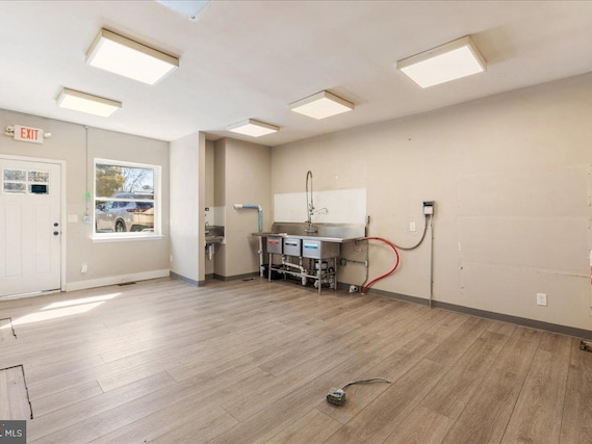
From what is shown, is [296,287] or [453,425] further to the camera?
[296,287]

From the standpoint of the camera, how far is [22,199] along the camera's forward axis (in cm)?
445

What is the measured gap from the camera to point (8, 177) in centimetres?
434

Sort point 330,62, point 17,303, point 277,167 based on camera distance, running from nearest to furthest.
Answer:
point 330,62
point 17,303
point 277,167

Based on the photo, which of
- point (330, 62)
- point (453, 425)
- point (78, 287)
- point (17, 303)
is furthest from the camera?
point (78, 287)

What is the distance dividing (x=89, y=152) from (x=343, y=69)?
4569 millimetres

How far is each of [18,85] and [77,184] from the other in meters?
1.88

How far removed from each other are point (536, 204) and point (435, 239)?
1196mm

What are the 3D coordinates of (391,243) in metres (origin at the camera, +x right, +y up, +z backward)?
(1.50, -0.35, -4.71)

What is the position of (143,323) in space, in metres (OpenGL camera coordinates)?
(-1.83, -1.22, -3.47)

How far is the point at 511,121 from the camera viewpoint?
3668mm

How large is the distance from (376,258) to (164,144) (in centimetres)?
476

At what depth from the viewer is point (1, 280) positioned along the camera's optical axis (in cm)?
428

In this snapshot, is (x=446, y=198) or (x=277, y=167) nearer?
(x=446, y=198)

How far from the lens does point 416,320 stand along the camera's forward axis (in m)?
3.72

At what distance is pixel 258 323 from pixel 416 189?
2965mm

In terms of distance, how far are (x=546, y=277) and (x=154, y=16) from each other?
4.64 metres

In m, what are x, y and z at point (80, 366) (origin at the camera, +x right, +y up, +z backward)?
(-1.85, -1.24, -2.48)

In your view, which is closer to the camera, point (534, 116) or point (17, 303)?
point (534, 116)

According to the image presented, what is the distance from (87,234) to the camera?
507 centimetres

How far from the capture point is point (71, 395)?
2.08 meters

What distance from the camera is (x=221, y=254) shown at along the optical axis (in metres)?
5.95

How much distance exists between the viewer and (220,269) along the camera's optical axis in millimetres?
5971
